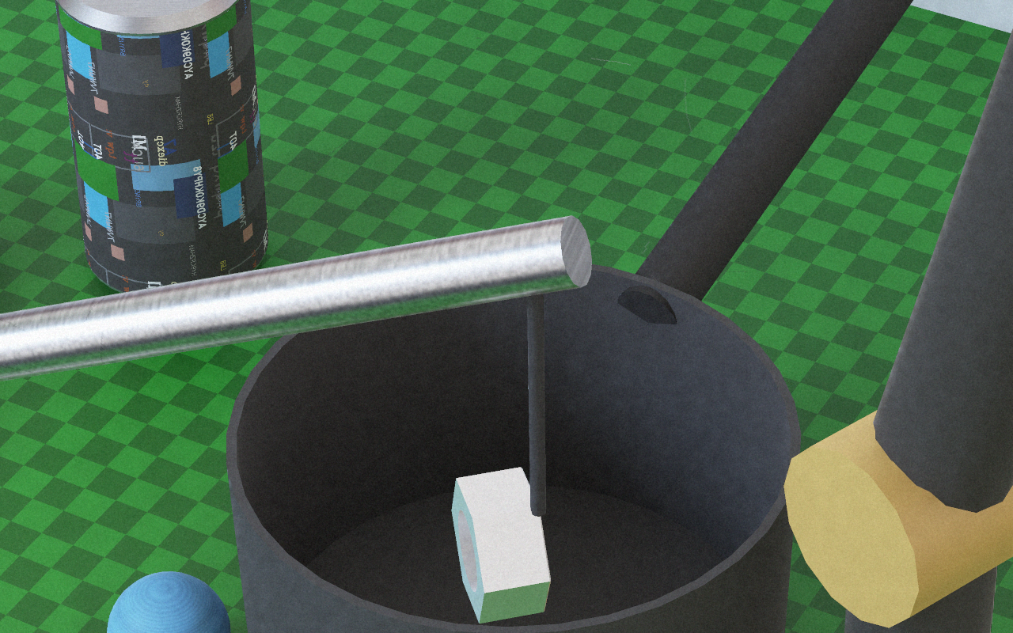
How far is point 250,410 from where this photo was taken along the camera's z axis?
40.23 inches

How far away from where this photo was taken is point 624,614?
94.1cm

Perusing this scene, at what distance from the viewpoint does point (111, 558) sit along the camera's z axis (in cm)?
110.3

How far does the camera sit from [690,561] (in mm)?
1091

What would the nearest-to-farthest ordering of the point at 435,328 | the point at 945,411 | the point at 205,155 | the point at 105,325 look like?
the point at 105,325, the point at 945,411, the point at 435,328, the point at 205,155

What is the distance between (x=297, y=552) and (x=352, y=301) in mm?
453

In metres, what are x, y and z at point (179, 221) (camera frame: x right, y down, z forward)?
(-0.114, -0.033, 1.178)

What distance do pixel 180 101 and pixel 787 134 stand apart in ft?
0.683

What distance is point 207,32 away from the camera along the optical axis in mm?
1137

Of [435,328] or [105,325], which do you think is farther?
[435,328]

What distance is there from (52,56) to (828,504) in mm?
521

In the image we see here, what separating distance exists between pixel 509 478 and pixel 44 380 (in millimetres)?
522

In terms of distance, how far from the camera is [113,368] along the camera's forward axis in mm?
1178

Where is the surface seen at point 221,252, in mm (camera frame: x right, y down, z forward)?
(-101, -23, 1194)

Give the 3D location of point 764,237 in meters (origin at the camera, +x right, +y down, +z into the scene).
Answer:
(0.094, -0.029, 1.230)

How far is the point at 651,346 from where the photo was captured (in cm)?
107.0

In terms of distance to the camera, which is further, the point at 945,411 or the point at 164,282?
the point at 164,282

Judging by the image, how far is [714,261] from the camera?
1.070 metres

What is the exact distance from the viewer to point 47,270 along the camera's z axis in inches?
48.11

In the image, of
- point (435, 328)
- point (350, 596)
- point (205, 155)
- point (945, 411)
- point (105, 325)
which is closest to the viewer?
point (105, 325)

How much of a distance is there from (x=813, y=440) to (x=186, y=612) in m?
0.234

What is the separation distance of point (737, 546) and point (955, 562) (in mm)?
195

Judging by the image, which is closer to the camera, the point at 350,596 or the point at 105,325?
the point at 105,325
